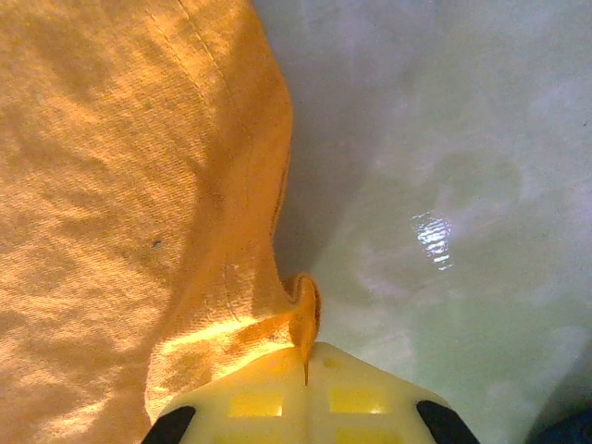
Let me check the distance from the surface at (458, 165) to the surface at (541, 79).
Approximately 2.7 centimetres.
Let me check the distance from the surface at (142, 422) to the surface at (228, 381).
Approximately 7.5 centimetres.
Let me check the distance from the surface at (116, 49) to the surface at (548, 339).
Approximately 14.5 centimetres.
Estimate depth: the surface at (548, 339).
Approximately 10.8 centimetres.
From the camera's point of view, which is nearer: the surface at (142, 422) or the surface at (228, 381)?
The surface at (228, 381).
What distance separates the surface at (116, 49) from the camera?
Approximately 8.6 centimetres.
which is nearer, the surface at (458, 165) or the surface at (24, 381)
The surface at (458, 165).
